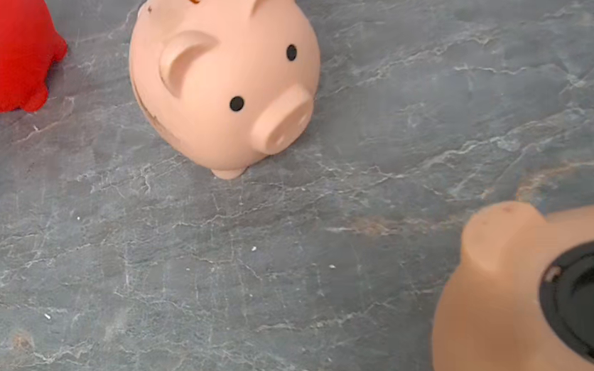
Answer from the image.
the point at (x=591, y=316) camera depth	16.8cm
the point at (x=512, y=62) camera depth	33.1cm
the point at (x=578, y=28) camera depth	33.5cm
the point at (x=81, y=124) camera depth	37.0cm
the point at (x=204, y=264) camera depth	29.6cm
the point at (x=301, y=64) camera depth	26.8cm
